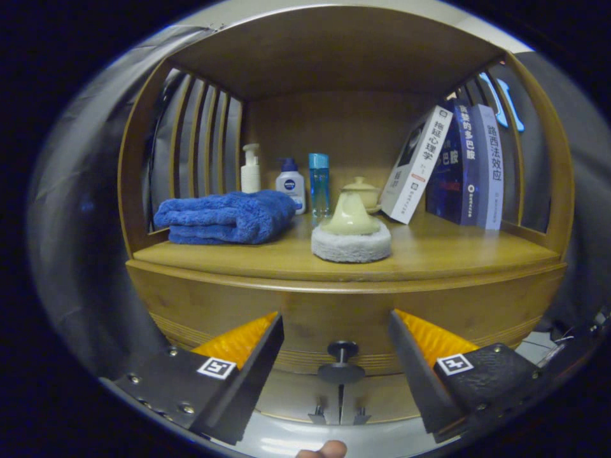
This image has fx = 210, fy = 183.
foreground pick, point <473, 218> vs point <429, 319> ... point <429, 319>
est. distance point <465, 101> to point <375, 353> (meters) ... 0.451
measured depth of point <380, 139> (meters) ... 0.429
